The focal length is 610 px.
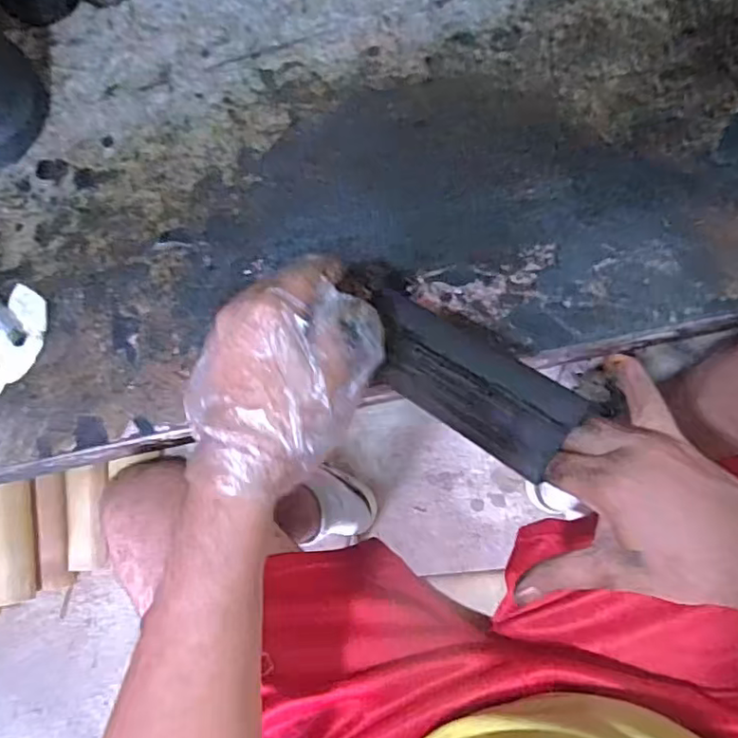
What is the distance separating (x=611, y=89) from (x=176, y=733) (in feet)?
1.68

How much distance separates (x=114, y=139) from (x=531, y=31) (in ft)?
1.10

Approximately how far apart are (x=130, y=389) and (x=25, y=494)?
0.58 m

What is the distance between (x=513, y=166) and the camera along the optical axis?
0.48 meters

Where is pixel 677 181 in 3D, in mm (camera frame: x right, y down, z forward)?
(213, -127, 466)

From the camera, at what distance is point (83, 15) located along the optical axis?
536mm

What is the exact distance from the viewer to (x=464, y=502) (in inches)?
37.41

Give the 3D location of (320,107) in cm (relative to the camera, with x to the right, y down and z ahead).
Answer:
(-4.1, -20.0, 50.1)

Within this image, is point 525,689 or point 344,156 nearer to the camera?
point 525,689

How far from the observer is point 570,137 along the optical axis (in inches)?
18.97

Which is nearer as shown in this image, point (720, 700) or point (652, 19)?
point (720, 700)

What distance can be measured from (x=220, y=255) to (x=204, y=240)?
1.9cm

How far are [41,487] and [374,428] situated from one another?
0.53m

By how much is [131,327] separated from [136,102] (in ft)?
0.62

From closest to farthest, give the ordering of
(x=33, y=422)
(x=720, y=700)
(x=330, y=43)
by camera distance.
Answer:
(x=720, y=700) → (x=33, y=422) → (x=330, y=43)

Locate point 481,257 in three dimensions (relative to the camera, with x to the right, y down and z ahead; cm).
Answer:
(8.0, -7.8, 46.8)

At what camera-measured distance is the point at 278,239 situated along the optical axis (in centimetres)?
47.9

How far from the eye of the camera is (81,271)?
48.1 cm

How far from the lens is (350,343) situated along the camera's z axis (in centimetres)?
34.8

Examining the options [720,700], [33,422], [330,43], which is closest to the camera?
[720,700]

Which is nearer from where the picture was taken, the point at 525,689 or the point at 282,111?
the point at 525,689

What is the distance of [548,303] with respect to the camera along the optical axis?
453mm

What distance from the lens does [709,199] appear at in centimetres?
46.4
